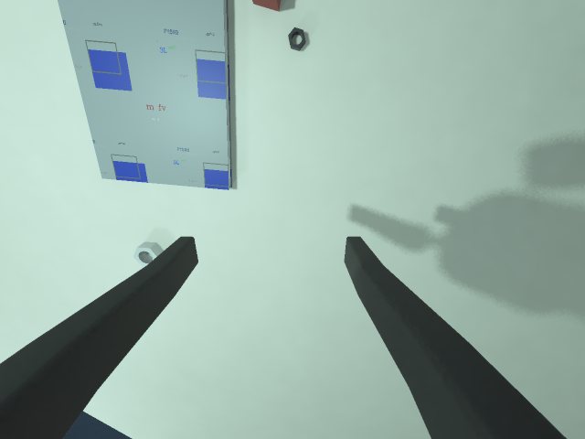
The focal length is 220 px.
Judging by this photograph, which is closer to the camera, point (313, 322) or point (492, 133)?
point (492, 133)

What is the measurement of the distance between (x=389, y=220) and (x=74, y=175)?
0.43 metres

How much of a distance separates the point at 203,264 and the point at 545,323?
561 mm

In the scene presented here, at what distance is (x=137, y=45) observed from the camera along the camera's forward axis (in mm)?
229

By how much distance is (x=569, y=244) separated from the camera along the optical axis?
0.31 metres

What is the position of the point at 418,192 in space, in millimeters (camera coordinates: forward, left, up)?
(292, -164, 35)

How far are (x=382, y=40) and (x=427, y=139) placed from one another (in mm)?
117

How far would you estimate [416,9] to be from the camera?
8.73 inches

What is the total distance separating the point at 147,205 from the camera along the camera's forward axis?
0.31 meters

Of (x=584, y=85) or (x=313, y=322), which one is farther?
(x=313, y=322)

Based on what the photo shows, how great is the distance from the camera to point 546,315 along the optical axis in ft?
1.18

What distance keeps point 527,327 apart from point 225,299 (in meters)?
0.50

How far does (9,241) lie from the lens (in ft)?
1.14

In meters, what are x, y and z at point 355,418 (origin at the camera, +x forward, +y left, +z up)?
(0.488, -0.136, -0.433)

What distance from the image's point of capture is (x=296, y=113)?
10.30 inches

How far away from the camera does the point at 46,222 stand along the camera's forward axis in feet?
1.08

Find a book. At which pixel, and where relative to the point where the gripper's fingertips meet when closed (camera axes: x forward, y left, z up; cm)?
[154,88], offset (12.9, 13.9, 15.8)

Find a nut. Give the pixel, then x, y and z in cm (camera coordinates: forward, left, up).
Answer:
(292, 35), at (22.9, 0.0, 18.8)

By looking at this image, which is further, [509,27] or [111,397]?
[111,397]
